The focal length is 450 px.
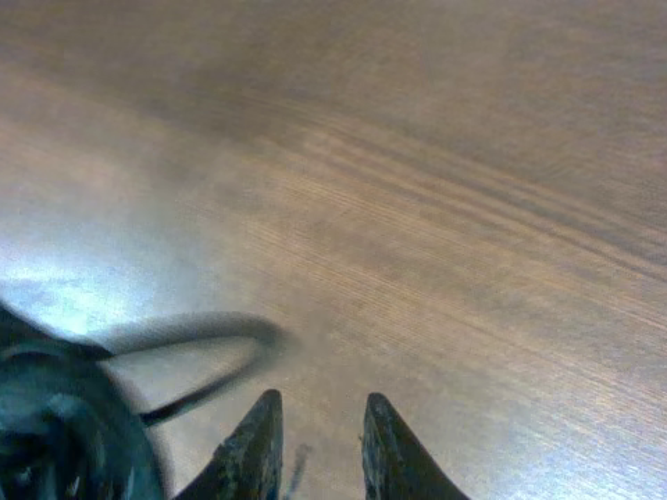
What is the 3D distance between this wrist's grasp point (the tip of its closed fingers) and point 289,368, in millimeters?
237

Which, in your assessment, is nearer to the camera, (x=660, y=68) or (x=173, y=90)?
(x=660, y=68)

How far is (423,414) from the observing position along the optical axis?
0.983 ft

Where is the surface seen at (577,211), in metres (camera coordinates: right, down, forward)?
(0.158, -0.025, 0.293)

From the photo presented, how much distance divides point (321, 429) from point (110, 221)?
0.241 meters

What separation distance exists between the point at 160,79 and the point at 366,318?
0.266 m

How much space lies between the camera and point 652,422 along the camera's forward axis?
0.269 metres

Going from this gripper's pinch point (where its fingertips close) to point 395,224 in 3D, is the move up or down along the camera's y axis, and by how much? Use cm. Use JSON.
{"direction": "up", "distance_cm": 5.3}

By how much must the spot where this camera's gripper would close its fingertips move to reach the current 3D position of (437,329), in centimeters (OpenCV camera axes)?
(7.1, 1.9, 20.9)

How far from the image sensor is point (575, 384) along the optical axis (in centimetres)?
28.1

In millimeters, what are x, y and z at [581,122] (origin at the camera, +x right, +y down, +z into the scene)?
(164, -84, 299)

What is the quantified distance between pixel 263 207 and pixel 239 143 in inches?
2.24

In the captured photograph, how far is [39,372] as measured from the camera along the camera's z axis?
143mm

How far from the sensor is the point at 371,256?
32.0 cm

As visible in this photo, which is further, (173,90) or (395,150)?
(173,90)

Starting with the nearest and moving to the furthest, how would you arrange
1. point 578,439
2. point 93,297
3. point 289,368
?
point 578,439, point 289,368, point 93,297

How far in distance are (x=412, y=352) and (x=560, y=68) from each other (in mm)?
217

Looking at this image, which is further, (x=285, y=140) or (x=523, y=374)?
(x=285, y=140)

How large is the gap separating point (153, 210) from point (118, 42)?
6.38 inches

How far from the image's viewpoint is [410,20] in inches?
13.21

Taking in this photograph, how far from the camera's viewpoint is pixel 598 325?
28.2 centimetres

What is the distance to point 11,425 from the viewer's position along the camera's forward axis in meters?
0.150

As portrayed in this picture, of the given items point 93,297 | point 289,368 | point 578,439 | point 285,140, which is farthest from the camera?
point 93,297

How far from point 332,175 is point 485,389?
0.593ft

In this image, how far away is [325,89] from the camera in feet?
1.130

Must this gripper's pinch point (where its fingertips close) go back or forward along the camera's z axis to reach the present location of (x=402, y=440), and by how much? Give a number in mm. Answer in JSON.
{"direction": "back", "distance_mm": 25}

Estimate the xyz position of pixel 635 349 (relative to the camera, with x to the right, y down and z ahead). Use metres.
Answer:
(0.184, 0.061, 0.275)
